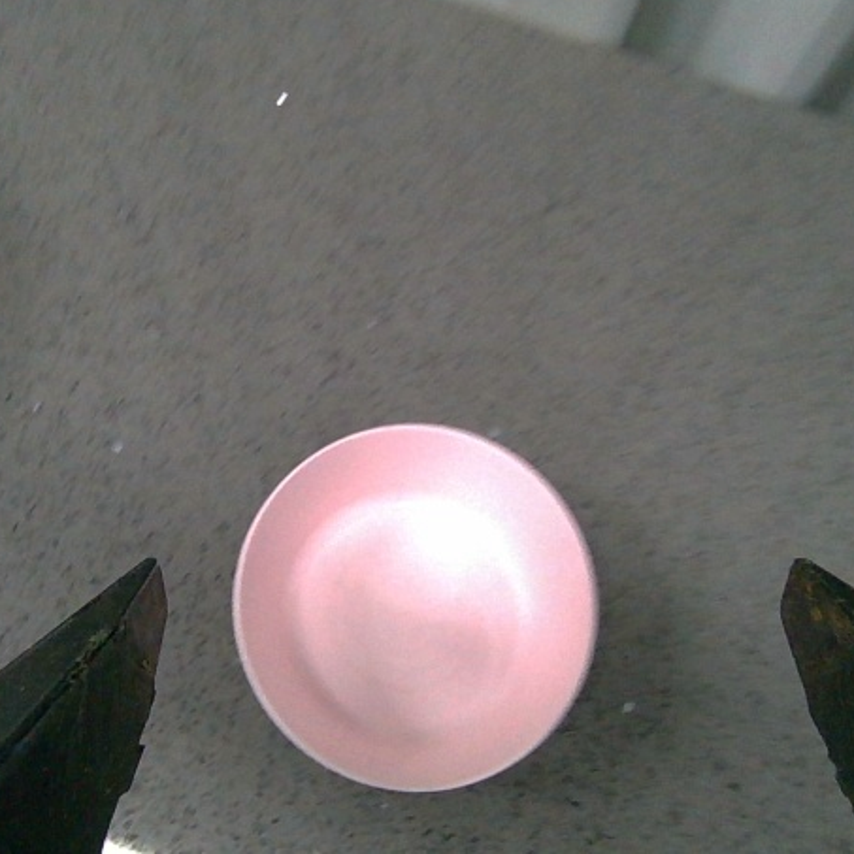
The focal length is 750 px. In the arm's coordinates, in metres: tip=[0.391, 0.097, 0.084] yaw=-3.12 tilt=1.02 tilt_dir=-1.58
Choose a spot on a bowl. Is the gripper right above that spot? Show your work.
Bowl: pixel (417, 591)
Where the gripper would land: (386, 723)
Gap right in the image ≈ 0.012 m
Gap up in the image ≈ 0.049 m
Image right, in the arm's axes = (cos(yaw), sin(yaw)) = (cos(-3.12), sin(-3.12)) = (-1.000, -0.022)
Image up, in the arm's axes = (-sin(yaw), cos(yaw)) = (0.022, -1.000)
Move = gap right × image right + gap up × image up = 0.012 × (-1.000, -0.022) + 0.049 × (0.022, -1.000) = (-0.011, -0.049) m
Target = tip + move = (0.391, 0.097) + (-0.011, -0.049) = (0.380, 0.048) m
Distance to move = √((-0.011)² + (-0.049)²) = 0.050 m
Lined up (within 0.02 m)? 0.050 ≥ 0.02, so no
